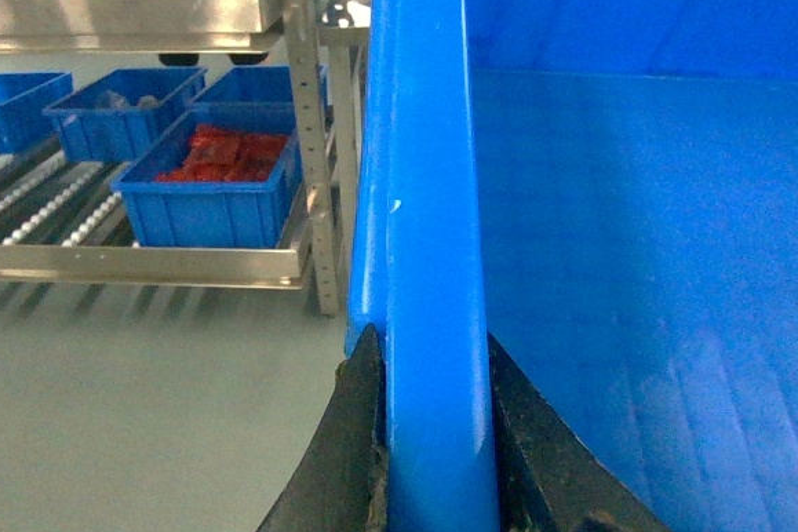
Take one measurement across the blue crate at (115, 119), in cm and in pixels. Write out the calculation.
Actual span ≈ 47.2 cm
Edges: (63, 147), (204, 73)
Span in the image = sqrt((204 - 63)^2 + (147 - 73)^2) = 159 px
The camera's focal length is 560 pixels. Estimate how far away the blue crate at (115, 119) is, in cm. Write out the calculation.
Depth = focal length * actual span / span in the image = 560 * 47.2 / 159 = 166.2 cm
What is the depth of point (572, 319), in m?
0.252
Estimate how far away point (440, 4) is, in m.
0.118
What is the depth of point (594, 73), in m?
0.319
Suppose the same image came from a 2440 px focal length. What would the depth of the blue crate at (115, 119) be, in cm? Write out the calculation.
Depth = focal length * actual span / span in the image = 2440 * 47.2 / 159 = 724.3 cm
